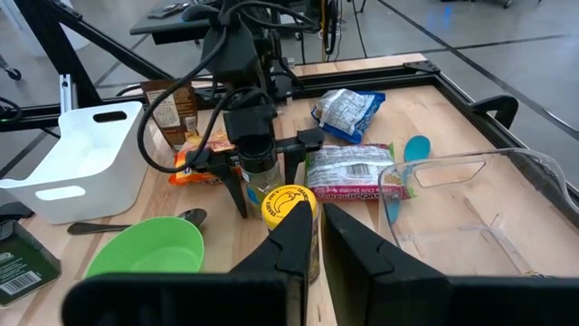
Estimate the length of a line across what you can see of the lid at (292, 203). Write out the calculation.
True span ≈ 4.8 cm
Opposite edges: (261, 211), (315, 198)
Span in pixels = √((315 − 261)² + (211 − 198)²) = 56 px
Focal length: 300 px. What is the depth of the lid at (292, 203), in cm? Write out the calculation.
Depth = focal length × true span ÷ span in pixels = 300 × 4.8 ÷ 56 = 25.7 cm
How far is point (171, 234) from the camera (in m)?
0.350
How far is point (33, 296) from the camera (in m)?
0.333
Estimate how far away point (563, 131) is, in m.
1.944
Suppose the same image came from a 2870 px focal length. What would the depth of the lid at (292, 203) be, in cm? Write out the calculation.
Depth = focal length × true span ÷ span in pixels = 2870 × 4.8 ÷ 56 = 246.0 cm
